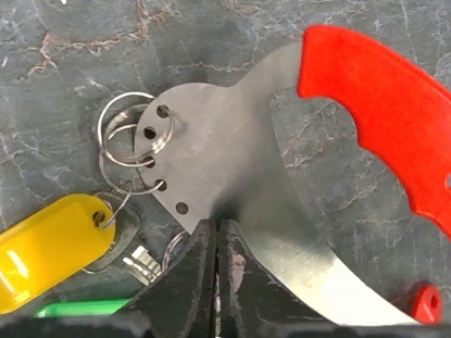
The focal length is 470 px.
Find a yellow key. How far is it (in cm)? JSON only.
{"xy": [39, 252], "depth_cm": 13.7}
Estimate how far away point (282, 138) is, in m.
0.173
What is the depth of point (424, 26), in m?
0.195
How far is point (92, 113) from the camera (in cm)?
14.6
